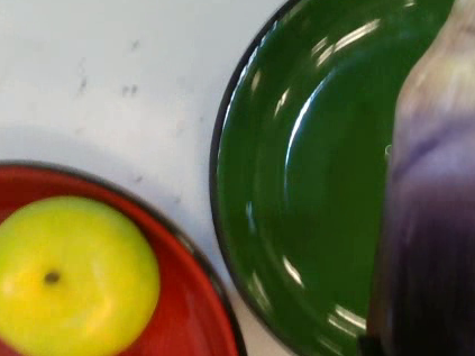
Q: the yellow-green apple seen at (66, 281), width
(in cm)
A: roughly 8.1 centimeters
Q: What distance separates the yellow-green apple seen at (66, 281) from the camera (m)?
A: roughly 0.309 meters
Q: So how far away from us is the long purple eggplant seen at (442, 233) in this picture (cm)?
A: roughly 16.2 centimeters
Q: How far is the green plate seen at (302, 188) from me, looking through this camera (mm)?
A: roughly 354 millimeters
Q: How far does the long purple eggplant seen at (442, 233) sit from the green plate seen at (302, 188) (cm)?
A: roughly 19.8 centimeters
